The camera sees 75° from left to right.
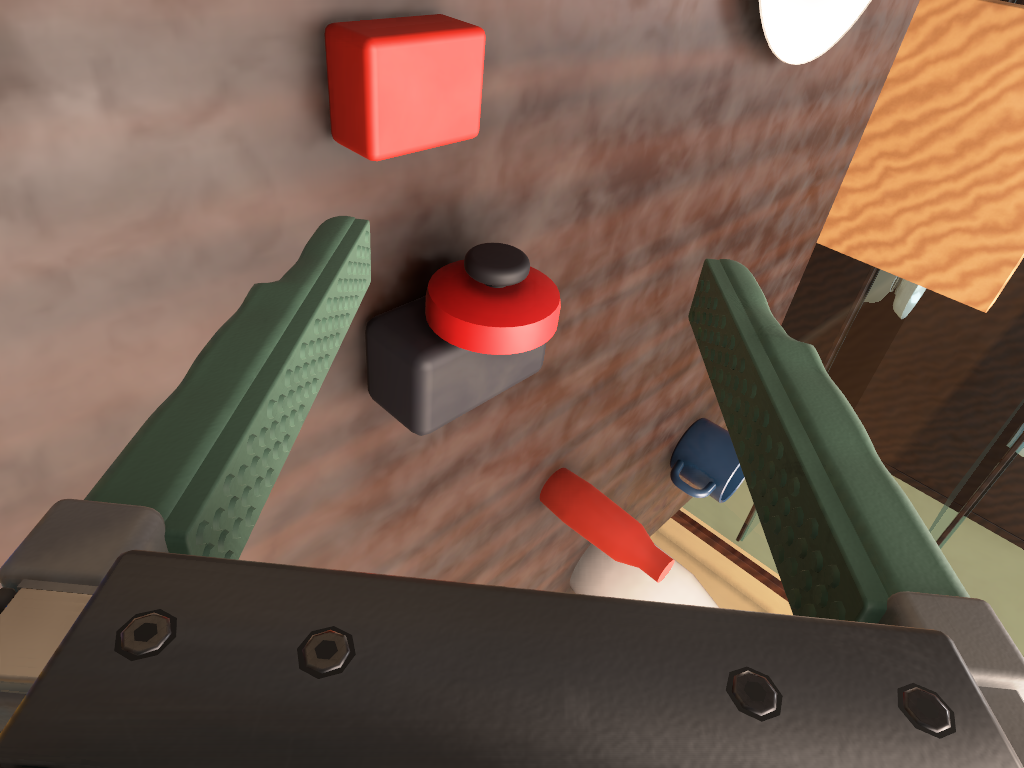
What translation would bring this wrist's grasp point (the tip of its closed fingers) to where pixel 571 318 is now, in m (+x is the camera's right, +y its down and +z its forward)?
(0.039, -0.021, 0.333)

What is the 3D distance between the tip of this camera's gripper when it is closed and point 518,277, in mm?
150

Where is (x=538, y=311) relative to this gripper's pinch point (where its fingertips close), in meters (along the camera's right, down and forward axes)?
(0.007, -0.006, 0.152)

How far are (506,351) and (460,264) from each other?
0.06m

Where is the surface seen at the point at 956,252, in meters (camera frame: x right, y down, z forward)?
(0.773, -0.229, 1.157)

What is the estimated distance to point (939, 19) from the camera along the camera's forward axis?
1047 millimetres

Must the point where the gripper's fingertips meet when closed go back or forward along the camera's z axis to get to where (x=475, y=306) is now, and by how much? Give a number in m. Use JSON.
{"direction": "forward", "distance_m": 0.147}

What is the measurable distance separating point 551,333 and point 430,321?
0.196ft

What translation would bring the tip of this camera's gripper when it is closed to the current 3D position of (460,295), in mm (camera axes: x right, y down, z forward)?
(-30, -14, 152)

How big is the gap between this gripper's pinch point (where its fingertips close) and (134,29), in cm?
15.3

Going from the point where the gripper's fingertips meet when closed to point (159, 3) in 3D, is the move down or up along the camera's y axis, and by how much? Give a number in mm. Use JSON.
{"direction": "up", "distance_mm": 91}

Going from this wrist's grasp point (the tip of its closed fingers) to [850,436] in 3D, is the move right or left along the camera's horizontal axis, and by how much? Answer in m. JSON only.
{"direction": "right", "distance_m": 0.049}

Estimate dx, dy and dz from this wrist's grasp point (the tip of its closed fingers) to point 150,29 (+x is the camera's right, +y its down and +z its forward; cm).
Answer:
(-12.0, -8.3, 4.4)

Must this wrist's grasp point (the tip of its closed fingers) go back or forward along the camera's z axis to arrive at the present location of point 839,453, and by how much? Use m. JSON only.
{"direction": "back", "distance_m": 0.063}

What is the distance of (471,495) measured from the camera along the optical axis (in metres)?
0.53

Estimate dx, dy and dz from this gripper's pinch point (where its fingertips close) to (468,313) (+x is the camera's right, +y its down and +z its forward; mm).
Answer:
(-26, -4, 145)

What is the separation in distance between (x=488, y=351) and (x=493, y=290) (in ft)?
0.10

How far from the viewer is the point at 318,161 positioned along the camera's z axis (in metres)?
0.28

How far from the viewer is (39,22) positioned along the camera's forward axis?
0.19 meters

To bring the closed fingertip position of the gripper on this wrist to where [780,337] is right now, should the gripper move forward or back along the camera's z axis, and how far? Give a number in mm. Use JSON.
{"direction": "back", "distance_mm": 35}
